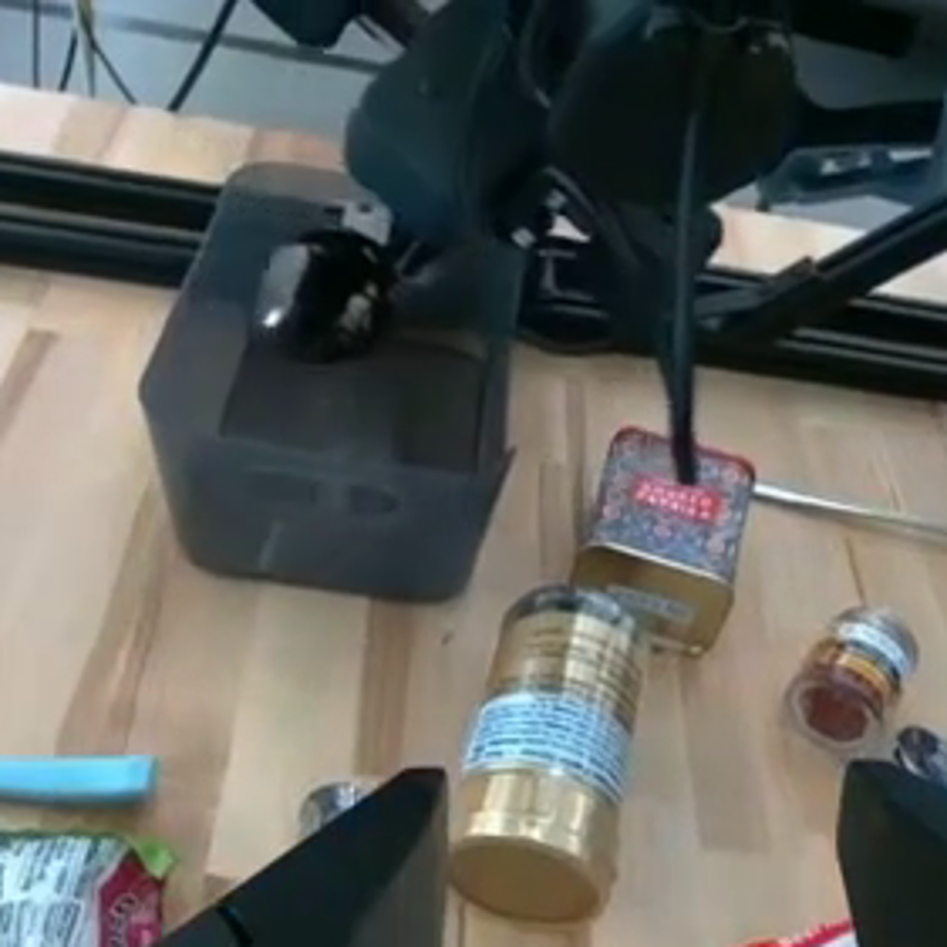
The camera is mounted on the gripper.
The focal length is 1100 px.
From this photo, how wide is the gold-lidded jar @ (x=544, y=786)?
5.3 cm.

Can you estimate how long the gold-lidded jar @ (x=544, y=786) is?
11.7 cm.

